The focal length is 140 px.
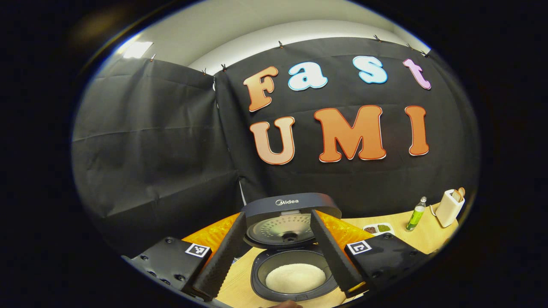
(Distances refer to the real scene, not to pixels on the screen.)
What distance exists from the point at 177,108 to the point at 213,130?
1.162ft

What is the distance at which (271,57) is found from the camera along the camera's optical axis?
2.586 ft

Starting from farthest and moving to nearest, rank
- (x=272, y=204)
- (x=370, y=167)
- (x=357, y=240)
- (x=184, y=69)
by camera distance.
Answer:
(x=184, y=69) → (x=370, y=167) → (x=272, y=204) → (x=357, y=240)

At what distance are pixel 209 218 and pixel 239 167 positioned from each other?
0.511m

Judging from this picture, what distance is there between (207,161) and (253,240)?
704mm

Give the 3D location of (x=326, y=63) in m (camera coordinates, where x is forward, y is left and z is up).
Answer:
(0.610, -0.323, 0.633)

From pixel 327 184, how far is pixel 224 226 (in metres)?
0.723

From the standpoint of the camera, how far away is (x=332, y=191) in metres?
0.713

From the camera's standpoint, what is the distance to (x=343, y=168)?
663 mm

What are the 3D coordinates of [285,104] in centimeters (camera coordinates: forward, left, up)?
(78.6, -7.6, 35.5)

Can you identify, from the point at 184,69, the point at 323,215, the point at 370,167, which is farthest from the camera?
the point at 184,69

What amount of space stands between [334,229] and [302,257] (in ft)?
1.116

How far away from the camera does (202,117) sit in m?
0.872

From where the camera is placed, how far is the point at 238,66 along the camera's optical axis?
94.4cm

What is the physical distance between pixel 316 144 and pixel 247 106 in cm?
58.4

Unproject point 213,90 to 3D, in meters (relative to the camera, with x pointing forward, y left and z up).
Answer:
(1.029, 0.544, 0.665)

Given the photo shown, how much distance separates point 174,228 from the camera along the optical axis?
485 millimetres

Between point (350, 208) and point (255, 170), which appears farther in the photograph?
point (255, 170)

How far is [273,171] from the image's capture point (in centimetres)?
92.0

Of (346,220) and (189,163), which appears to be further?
(189,163)

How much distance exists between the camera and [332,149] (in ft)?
2.208

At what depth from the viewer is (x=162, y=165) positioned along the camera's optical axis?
538 mm

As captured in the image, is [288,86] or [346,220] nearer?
[346,220]
